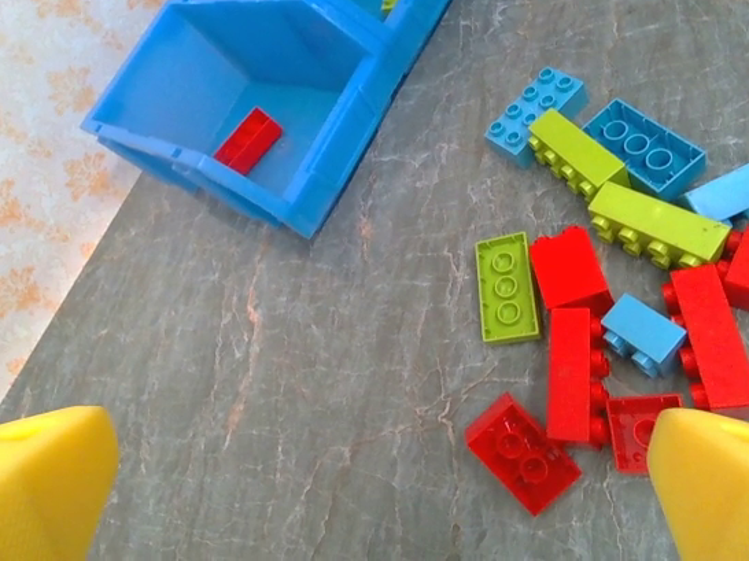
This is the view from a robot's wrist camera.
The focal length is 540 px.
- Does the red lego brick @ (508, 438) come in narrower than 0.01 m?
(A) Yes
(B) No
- B
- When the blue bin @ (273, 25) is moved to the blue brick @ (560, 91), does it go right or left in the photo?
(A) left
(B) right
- B
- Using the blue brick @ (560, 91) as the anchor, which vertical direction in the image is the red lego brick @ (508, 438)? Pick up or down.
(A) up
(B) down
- B
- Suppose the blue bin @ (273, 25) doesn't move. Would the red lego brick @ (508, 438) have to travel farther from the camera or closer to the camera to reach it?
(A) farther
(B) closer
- A
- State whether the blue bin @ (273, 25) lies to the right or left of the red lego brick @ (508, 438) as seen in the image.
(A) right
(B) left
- B
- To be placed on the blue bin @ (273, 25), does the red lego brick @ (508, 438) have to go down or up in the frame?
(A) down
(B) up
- B
